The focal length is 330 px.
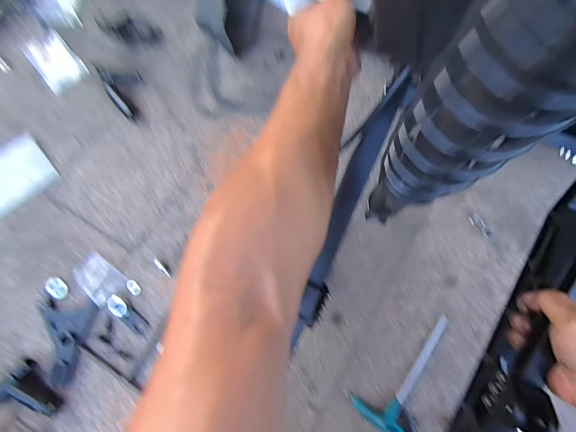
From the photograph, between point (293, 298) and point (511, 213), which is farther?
point (511, 213)

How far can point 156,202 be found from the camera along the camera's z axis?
1.931 feet

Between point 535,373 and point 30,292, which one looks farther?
point 30,292

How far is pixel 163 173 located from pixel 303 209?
1.507 ft

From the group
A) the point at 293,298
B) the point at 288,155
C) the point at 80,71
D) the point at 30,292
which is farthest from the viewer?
the point at 80,71

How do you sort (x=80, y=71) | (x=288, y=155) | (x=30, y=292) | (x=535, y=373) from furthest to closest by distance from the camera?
(x=80, y=71) > (x=30, y=292) > (x=535, y=373) > (x=288, y=155)

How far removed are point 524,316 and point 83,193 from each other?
68.4 cm

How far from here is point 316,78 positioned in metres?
0.265

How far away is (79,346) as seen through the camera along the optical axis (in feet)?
1.711

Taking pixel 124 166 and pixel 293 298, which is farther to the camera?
pixel 124 166

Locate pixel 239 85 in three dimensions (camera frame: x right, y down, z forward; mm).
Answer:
(-96, -259, 646)

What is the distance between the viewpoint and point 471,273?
21.92 inches

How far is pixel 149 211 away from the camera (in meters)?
0.581

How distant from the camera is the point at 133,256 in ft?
1.866

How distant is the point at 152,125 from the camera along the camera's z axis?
62.1 centimetres

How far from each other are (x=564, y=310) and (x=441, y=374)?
0.280 m

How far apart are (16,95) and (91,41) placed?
0.178 metres

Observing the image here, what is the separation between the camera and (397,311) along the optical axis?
1.778ft

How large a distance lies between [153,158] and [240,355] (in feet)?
1.737

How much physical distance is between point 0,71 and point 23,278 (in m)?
0.425

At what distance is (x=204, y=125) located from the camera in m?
0.627

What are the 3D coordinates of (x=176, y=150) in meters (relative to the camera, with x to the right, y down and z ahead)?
(-0.210, -0.124, 0.613)

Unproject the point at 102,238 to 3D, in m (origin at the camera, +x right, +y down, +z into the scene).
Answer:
(-0.323, 0.039, 0.568)
